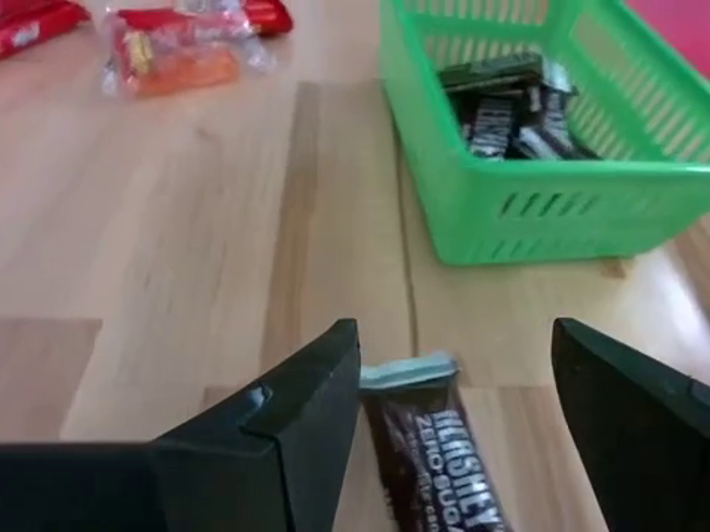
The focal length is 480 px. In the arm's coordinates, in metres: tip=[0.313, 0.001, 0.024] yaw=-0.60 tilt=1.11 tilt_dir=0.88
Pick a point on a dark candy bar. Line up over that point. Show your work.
Dark candy bar: at (434, 478)
Where the gripper would land: (443, 401)
Offset right in the picture ≈ -0.003 m
Offset up in the picture ≈ -0.020 m
Picture right, in the arm's axes = (cos(yaw), sin(yaw)) = (cos(-0.60), sin(-0.60)) = (0.825, -0.565)
Picture up, in the arm's axes = (-sin(yaw), cos(yaw)) = (0.565, 0.825)
Move = offset right × picture right + offset up × picture up = -0.003 × (0.825, -0.565) + (-0.020) × (0.565, 0.825) = (-0.014, -0.015) m
Target = tip + move = (0.313, 0.001) + (-0.014, -0.015) = (0.299, -0.014) m
Distance to move = √((-0.014)² + (-0.015)²) = 0.021 m
Lined up before the move (within 0.02 m)? 0.021 ≥ 0.02, so no
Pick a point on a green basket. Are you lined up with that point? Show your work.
Green basket: at (516, 212)
Where the gripper would land: (443, 401)
Offset right in the picture ≈ 0.017 m
Offset up in the picture ≈ 0.047 m
Picture right, in the arm's axes = (cos(yaw), sin(yaw)) = (cos(-0.60), sin(-0.60)) = (0.825, -0.565)
Picture up, in the arm's axes = (-sin(yaw), cos(yaw)) = (0.565, 0.825)
Move = offset right × picture right + offset up × picture up = 0.017 × (0.825, -0.565) + 0.047 × (0.565, 0.825) = (0.041, 0.029) m
Target = tip + move = (0.313, 0.001) + (0.041, 0.029) = (0.354, 0.030) m
Distance to move = √(0.041² + 0.029²) = 0.050 m
Lined up (within 0.02 m)? 0.050 ≥ 0.02, so no
